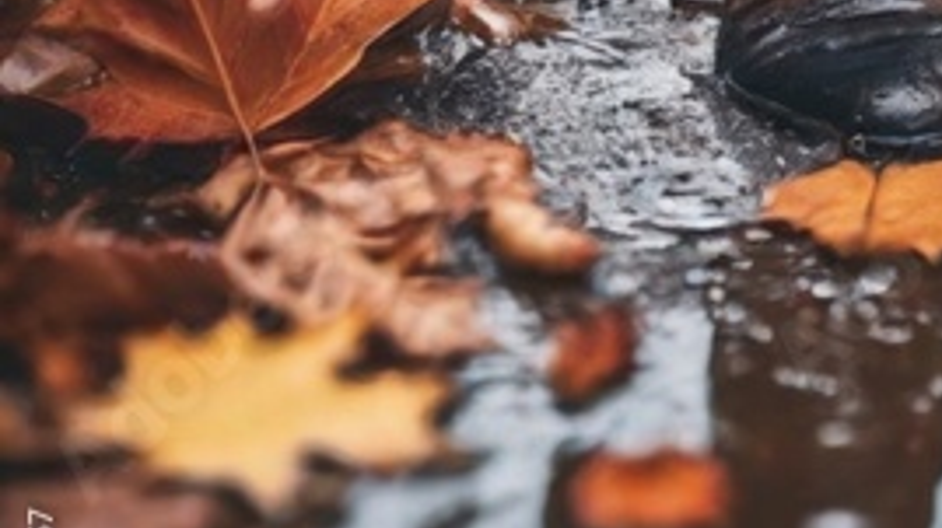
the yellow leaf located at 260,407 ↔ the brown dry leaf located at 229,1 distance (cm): 17
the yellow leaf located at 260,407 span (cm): 10
